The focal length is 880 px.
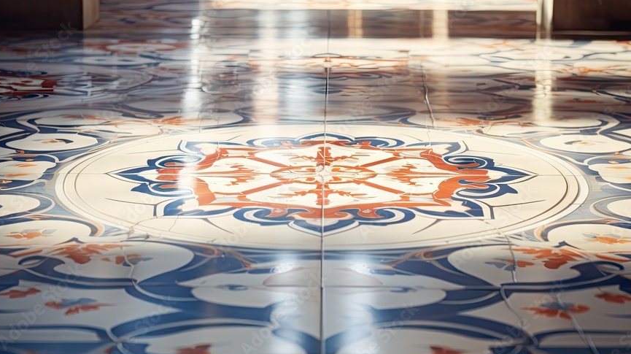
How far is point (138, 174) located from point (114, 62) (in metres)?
2.19

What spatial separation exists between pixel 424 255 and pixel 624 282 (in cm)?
41

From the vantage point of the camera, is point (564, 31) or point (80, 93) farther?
point (564, 31)

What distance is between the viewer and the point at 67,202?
88.4 inches

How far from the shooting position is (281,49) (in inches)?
196

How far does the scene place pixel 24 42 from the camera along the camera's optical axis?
5.27m

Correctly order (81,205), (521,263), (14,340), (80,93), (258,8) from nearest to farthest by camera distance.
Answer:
(14,340) < (521,263) < (81,205) < (80,93) < (258,8)

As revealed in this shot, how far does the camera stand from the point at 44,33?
5.71m

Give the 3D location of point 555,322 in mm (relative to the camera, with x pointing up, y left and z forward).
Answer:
(-256, -423, 1556)

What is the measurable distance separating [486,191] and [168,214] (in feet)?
2.76

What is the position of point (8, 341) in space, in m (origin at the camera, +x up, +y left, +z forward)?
(-0.27, 0.51, 1.47)

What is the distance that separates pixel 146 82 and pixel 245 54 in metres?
0.97

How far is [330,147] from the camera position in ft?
9.29

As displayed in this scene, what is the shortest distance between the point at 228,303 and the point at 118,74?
274 centimetres

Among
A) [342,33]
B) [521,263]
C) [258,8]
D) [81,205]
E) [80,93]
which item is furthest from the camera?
[258,8]

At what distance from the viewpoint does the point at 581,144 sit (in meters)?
2.89

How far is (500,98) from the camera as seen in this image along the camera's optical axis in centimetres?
364

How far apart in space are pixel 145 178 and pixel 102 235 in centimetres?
49

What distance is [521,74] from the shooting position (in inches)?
166

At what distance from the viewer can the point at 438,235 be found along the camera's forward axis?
2014mm

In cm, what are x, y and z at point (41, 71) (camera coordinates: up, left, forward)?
(50, 131, 424)

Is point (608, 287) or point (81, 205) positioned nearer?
point (608, 287)

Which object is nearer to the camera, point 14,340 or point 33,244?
point 14,340
